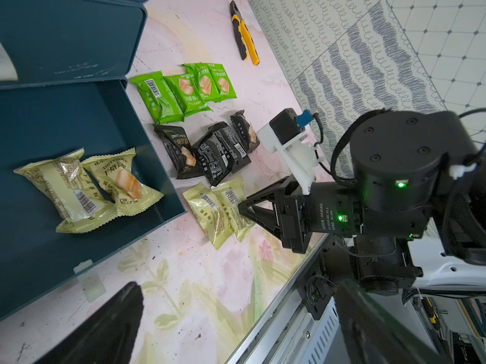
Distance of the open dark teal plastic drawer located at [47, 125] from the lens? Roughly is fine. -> ~21 cm
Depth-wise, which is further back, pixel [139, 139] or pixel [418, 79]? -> pixel [418, 79]
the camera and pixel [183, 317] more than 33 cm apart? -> no
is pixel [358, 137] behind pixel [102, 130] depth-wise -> no
